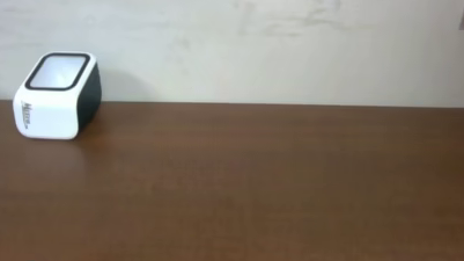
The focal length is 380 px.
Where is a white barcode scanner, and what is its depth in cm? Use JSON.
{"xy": [58, 94], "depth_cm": 49.7}
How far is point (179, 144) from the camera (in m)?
0.512
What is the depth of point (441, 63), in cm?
58.6
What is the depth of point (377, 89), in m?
0.614
